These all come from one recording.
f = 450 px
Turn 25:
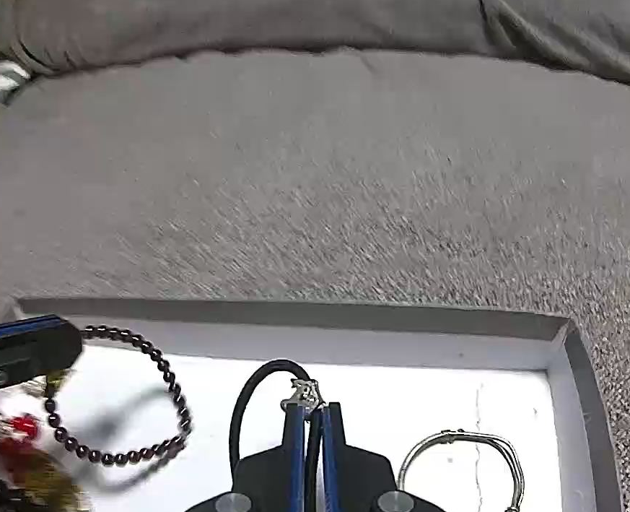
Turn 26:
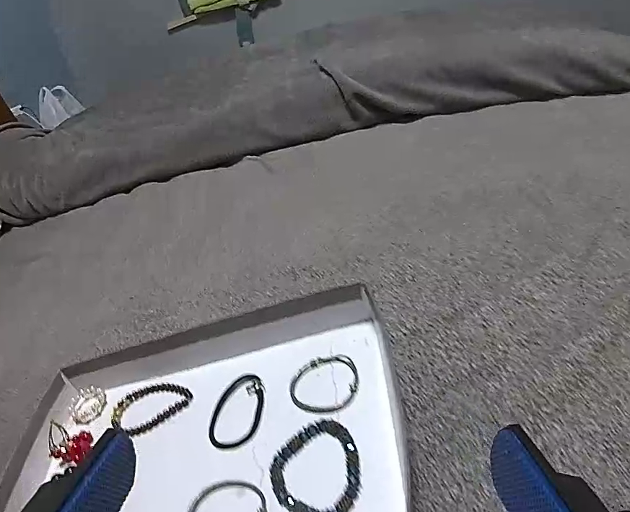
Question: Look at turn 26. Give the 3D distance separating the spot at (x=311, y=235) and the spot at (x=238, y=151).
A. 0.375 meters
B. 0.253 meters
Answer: A. 0.375 meters

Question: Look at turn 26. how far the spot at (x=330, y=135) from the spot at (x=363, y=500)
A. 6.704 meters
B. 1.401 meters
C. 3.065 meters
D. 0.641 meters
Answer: D. 0.641 meters

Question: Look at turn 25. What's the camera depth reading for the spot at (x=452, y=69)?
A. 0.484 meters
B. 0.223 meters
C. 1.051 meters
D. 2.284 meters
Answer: A. 0.484 meters

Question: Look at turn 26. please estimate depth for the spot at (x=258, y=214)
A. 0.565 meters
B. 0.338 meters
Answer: A. 0.565 meters

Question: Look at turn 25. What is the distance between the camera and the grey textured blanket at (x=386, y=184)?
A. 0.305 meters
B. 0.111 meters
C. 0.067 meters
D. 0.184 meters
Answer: A. 0.305 meters

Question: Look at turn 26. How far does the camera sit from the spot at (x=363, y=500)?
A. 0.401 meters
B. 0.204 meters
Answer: B. 0.204 meters

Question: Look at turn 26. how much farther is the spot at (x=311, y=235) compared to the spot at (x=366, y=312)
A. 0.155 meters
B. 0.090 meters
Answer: A. 0.155 meters

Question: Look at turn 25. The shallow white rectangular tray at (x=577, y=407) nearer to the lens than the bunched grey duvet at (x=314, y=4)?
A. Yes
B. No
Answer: A. Yes

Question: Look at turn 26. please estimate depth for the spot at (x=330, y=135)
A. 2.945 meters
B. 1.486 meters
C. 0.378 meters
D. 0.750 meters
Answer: D. 0.750 meters

